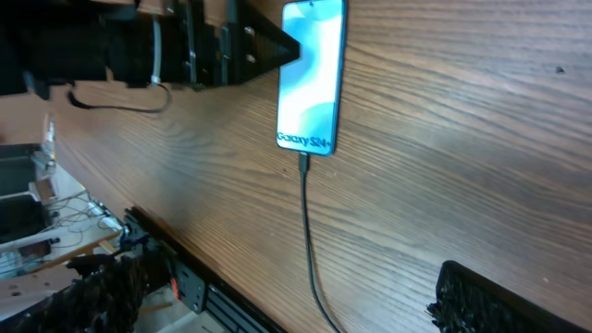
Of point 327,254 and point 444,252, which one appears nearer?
point 444,252

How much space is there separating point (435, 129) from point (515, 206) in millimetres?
87

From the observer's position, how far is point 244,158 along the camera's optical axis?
402 millimetres

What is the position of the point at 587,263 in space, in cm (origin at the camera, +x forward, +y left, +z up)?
(21.9, -21.7, -7.2)

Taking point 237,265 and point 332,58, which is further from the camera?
point 237,265

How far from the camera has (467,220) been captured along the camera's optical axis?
26.0 cm

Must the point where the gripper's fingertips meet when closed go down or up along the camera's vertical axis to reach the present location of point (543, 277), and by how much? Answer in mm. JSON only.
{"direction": "down", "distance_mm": 54}

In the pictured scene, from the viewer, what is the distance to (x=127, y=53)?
226 millimetres

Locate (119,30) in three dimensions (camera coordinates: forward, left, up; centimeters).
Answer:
(22.1, 12.9, 10.0)

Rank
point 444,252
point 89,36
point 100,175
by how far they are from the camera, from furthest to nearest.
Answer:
point 100,175, point 444,252, point 89,36

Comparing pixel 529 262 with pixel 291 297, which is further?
pixel 291 297

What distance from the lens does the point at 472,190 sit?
254 mm

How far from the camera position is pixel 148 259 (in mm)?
476

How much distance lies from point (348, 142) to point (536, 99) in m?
0.157

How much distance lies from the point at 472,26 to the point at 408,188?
14.5cm

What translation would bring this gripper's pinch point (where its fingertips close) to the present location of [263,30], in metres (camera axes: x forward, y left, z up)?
(0.153, 0.025, 0.147)

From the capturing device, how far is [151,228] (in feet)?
1.816

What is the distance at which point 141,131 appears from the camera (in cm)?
54.0

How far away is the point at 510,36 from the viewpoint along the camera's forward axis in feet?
0.734

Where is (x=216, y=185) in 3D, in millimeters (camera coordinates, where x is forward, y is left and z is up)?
(443, 112, -30)

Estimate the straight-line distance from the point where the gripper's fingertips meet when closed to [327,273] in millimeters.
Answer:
278

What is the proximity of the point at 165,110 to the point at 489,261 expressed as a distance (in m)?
0.477

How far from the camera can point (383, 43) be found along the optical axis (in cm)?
27.6

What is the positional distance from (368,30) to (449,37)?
0.071m

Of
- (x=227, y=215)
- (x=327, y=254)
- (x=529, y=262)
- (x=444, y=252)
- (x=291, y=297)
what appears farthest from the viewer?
(x=227, y=215)

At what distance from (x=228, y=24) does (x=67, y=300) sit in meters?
0.210

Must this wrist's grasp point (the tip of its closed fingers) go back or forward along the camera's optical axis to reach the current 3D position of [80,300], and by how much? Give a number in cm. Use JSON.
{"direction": "back", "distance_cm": 2.7}
